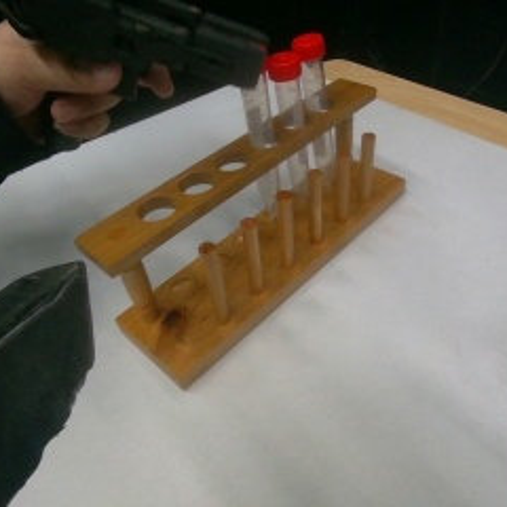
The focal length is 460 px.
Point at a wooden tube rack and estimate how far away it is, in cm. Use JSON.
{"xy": [189, 317], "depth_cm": 28.8}
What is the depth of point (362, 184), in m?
0.345
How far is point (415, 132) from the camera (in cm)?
45.6
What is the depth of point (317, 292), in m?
0.314
